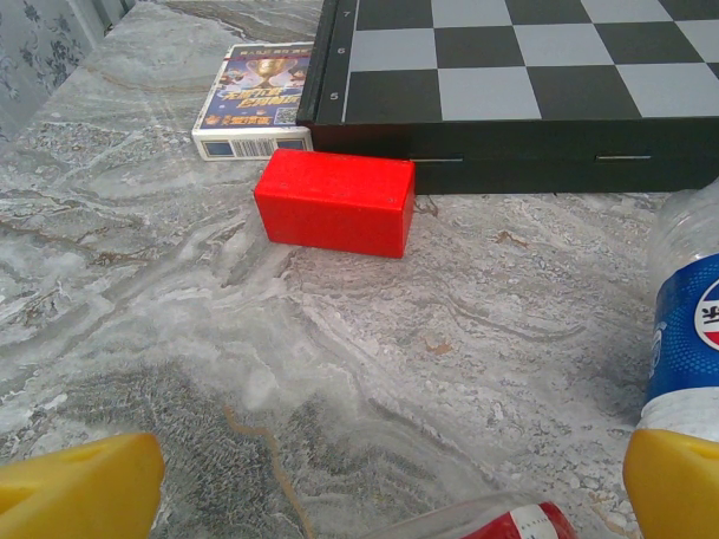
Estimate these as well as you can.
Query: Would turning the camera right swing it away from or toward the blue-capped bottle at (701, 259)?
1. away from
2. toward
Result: 2
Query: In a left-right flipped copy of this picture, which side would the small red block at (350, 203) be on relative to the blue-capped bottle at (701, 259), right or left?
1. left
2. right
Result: 2
